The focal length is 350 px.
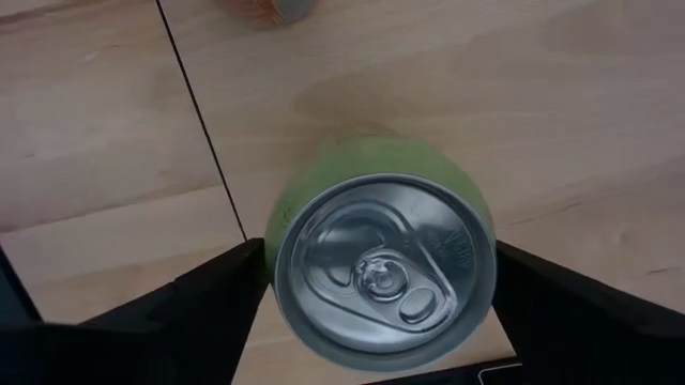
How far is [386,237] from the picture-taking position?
87mm

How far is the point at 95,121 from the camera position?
0.240m

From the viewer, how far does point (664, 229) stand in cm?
25.0

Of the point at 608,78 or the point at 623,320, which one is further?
the point at 608,78

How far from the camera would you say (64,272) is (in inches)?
10.72

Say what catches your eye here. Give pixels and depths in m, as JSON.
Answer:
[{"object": "pale green can", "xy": [374, 203], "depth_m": 0.085}]

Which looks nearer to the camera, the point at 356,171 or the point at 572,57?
the point at 356,171

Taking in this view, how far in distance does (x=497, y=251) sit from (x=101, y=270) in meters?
0.297

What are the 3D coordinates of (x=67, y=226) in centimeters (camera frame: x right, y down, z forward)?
(-21.1, 2.3, 26.1)

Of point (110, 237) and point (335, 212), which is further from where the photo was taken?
point (110, 237)

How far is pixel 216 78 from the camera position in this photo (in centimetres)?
19.0

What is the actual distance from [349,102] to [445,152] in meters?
0.063

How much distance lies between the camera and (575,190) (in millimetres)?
211

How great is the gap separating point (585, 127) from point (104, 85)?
1.005 feet

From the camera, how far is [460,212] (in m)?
0.086

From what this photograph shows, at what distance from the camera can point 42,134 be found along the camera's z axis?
0.242 meters

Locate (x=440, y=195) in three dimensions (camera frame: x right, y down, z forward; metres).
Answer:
(0.023, 0.000, 0.085)

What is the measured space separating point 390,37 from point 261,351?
0.856 feet
